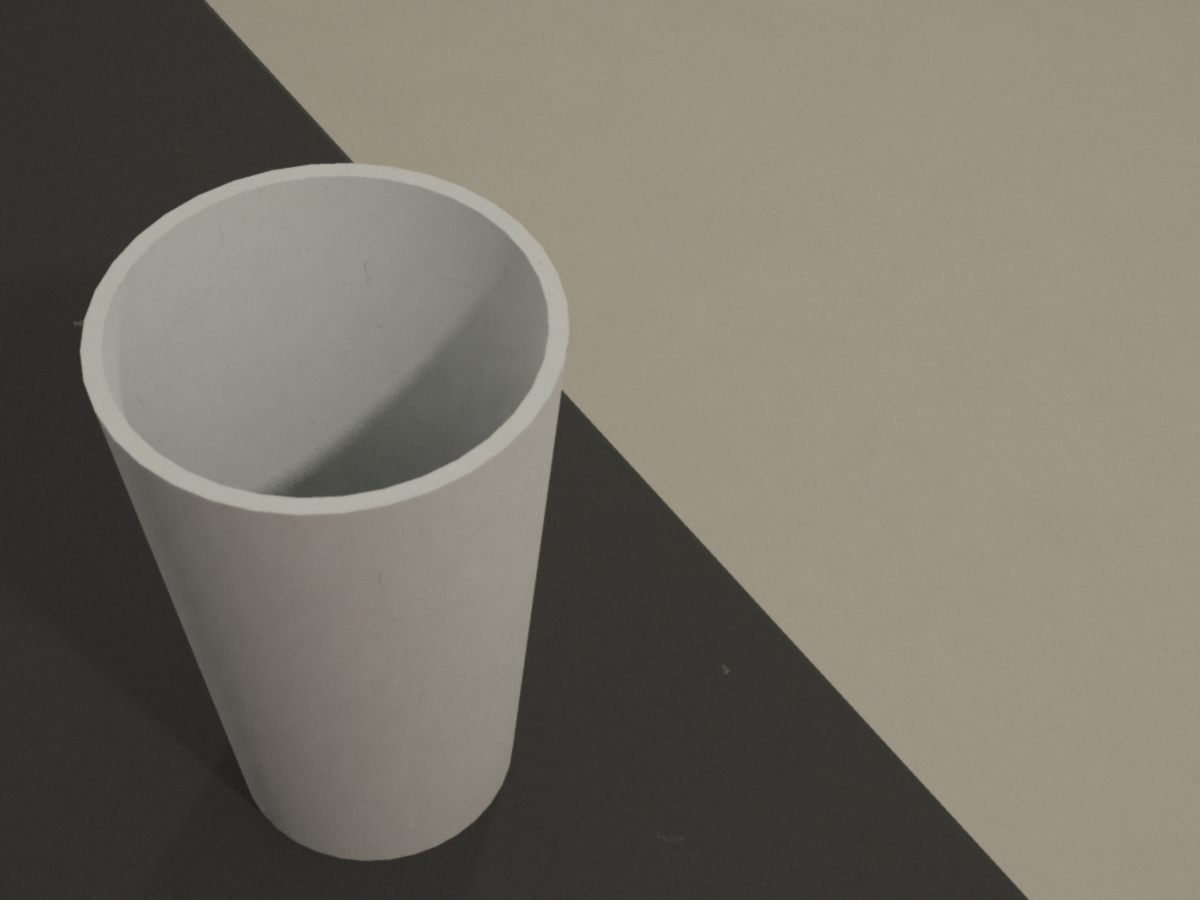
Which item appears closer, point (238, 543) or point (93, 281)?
point (238, 543)

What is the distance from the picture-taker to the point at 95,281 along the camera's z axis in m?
0.495

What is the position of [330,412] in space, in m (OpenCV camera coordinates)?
(-0.047, -0.007, 0.386)

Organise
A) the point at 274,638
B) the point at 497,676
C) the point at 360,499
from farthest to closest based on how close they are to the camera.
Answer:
the point at 497,676, the point at 274,638, the point at 360,499

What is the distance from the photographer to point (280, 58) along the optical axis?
1.572 metres

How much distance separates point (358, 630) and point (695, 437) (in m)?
1.013

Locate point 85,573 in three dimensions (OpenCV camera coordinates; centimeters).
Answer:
(-10.3, 2.5, 44.1)

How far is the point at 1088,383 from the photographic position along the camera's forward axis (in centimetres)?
137.2

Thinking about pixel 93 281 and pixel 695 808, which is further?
pixel 93 281

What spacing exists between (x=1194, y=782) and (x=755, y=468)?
0.315 m

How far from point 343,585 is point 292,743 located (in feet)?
0.176

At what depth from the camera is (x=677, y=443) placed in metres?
1.337

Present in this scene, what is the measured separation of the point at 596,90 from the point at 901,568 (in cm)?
46.0

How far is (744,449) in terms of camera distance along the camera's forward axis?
1.334 meters

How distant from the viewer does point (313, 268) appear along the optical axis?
0.364 metres

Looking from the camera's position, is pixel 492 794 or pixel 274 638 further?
pixel 492 794

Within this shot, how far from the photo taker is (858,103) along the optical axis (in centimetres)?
154.5

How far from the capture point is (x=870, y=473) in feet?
4.340

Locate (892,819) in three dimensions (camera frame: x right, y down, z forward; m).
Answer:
(0.054, 0.068, 0.405)

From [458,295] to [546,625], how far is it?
3.72 inches

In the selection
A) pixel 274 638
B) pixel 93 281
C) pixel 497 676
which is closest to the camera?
pixel 274 638

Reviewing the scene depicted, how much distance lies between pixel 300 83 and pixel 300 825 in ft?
3.991

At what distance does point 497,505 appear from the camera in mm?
325
